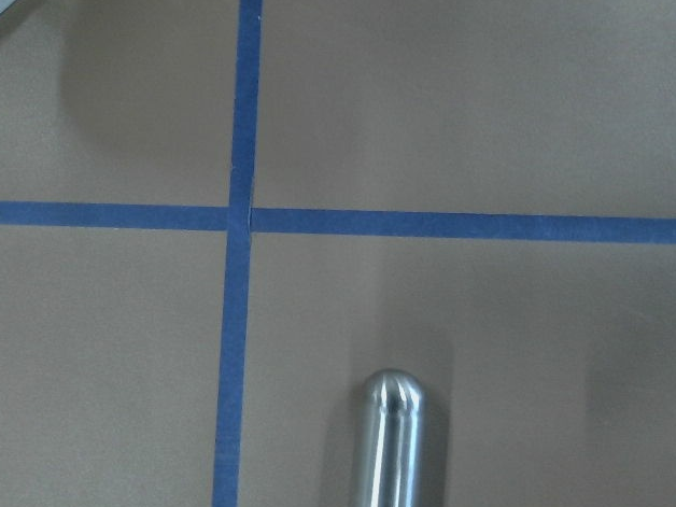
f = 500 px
the round-tipped steel rod at (393, 441) camera distance	17.4cm
the spot at pixel (292, 276) camera depth	19.8cm
measured depth of the spot at pixel (109, 460)	19.7cm
depth to the spot at pixel (391, 442)	17.4cm
the round-tipped steel rod at (393, 441) → the spot at pixel (629, 452) length	8.9cm
